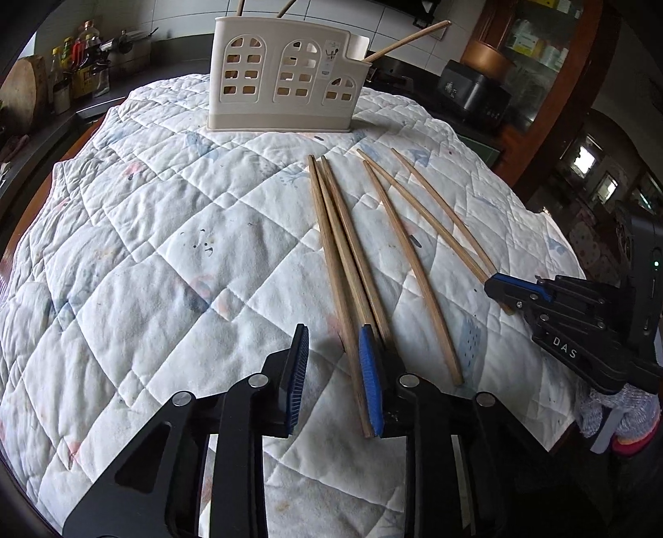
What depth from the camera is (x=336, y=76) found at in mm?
244

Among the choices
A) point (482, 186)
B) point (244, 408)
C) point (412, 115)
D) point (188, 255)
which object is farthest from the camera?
point (412, 115)

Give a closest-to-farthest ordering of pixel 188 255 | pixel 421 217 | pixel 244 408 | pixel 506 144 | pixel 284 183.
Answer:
pixel 244 408 < pixel 188 255 < pixel 284 183 < pixel 421 217 < pixel 506 144

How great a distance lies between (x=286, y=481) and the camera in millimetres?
88

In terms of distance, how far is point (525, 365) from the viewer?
0.158m

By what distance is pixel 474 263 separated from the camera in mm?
213

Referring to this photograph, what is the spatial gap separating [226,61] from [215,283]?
0.235 metres

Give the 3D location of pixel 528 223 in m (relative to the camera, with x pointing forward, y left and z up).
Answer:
(0.317, -0.309, 0.070)

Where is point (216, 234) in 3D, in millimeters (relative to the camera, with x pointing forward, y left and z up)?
(162, 81, 23)

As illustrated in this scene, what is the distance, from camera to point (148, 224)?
0.153 metres

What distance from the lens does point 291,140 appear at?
0.874 ft

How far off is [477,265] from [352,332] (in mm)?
146

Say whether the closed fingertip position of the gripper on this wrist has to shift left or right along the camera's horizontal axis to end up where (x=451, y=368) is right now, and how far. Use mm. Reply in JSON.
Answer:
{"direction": "right", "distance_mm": 75}

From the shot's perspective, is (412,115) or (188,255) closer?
(188,255)

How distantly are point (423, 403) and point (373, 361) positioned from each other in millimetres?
28

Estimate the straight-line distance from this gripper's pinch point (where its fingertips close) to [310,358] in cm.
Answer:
1.9

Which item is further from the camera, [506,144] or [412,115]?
[506,144]

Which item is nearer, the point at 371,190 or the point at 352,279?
the point at 352,279

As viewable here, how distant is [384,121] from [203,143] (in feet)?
1.053

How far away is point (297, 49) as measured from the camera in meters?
0.198

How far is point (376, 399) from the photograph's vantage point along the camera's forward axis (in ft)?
0.235

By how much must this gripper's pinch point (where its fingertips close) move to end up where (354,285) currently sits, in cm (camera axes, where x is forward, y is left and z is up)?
(3.4, -1.3, 2.3)

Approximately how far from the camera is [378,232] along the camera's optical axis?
0.203 meters

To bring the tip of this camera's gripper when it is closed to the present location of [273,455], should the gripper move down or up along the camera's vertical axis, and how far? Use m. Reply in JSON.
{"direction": "down", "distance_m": 0.055}

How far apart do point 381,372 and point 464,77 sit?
1143 millimetres

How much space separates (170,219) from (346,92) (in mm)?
257

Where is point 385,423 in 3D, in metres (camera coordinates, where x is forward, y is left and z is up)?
(0.064, -0.015, -0.046)
